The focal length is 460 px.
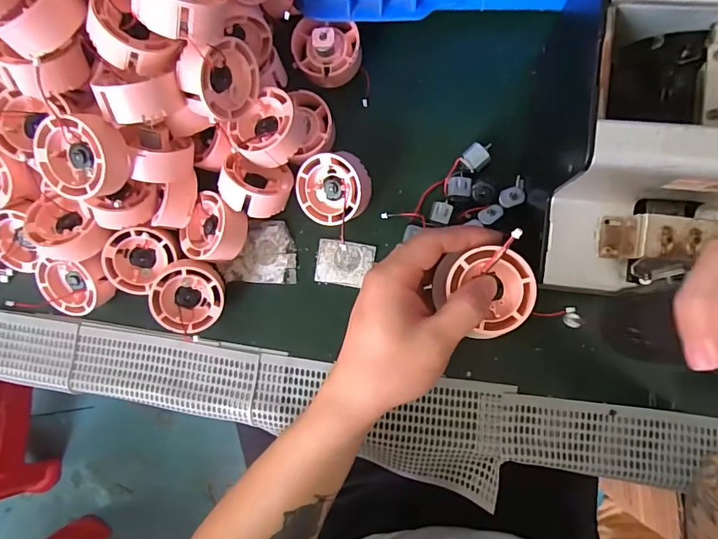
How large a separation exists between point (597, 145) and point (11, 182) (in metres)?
0.41

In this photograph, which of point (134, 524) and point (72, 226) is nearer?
point (72, 226)

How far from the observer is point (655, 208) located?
279 millimetres

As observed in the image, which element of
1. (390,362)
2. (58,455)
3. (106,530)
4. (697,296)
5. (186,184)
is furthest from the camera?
(58,455)

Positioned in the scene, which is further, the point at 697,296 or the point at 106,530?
the point at 106,530

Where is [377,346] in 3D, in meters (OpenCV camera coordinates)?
(0.011, 0.045, 0.264)

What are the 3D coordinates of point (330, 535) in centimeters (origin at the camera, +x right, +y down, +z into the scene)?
(-2.8, 26.1, 44.9)

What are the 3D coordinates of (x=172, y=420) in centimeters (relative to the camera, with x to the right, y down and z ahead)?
(-47.2, 38.3, 116.0)

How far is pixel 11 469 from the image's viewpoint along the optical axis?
3.357ft

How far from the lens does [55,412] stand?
3.696 feet

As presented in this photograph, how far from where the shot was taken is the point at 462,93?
1.267 ft

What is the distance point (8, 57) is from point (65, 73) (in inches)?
1.31

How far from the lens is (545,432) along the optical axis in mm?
356

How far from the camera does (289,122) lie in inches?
13.09

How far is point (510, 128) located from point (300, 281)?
0.21 metres

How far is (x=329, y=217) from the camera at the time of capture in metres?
0.36

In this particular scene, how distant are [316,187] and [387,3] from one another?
0.15 m

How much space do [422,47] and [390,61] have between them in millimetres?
29

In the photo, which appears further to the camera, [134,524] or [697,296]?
[134,524]

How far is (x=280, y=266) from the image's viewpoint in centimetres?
38.4

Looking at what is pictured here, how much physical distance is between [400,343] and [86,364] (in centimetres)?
30.2

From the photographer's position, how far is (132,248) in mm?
371

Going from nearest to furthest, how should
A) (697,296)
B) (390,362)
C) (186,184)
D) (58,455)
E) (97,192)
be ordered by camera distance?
(697,296)
(390,362)
(97,192)
(186,184)
(58,455)
